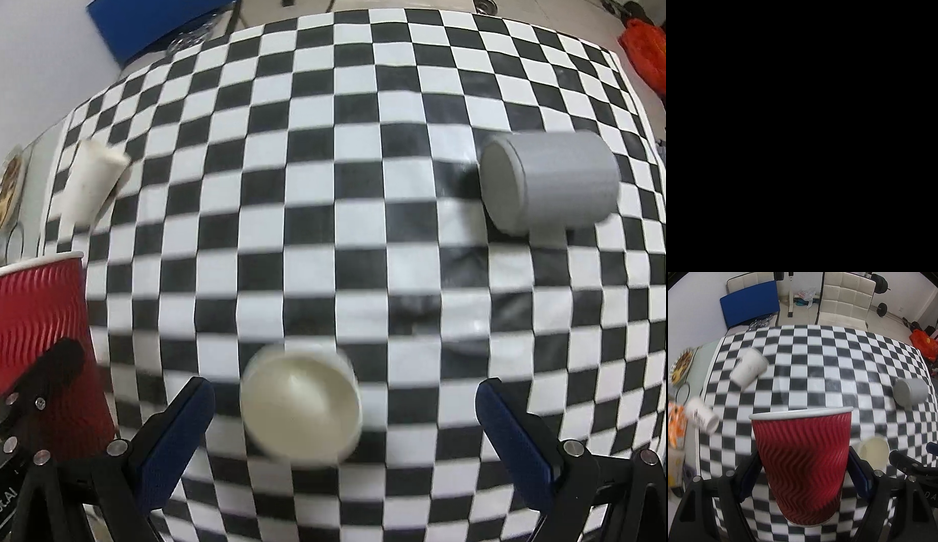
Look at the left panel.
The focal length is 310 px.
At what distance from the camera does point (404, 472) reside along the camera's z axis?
23.7 cm

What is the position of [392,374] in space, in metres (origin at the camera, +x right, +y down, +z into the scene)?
(0.049, 0.086, 0.248)

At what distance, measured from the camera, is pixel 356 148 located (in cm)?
27.2

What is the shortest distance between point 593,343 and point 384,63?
1.170 ft

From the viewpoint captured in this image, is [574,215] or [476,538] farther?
[476,538]

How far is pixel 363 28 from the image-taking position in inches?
11.32

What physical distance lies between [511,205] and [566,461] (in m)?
0.19

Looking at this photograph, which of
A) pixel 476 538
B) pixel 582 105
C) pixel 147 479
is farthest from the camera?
pixel 582 105

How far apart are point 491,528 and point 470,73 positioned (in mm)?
488

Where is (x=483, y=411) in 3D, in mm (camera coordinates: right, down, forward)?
(59, 55, 105)

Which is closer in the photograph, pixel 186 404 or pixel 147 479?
pixel 147 479

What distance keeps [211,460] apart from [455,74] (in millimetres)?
475

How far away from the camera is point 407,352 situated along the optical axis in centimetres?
24.8

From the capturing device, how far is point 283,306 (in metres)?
0.27

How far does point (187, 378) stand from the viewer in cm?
27.1

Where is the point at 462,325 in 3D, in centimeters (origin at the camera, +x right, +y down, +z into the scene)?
(10.9, 4.5, 24.5)

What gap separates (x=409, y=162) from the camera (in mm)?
264

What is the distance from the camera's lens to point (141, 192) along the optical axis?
0.982 ft

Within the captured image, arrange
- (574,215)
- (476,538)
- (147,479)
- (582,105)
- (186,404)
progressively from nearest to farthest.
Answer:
(147,479) → (186,404) → (574,215) → (476,538) → (582,105)

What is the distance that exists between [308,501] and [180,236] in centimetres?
28.9

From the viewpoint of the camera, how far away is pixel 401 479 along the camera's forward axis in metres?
0.24

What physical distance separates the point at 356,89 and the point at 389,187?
0.11 metres
